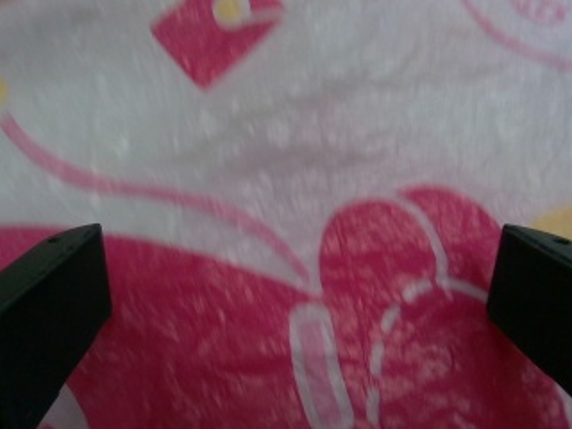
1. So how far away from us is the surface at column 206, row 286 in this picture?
101mm
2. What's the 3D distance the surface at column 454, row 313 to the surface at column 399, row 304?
14mm
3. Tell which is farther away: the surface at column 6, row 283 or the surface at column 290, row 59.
the surface at column 290, row 59
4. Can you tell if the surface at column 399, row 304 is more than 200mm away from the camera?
no
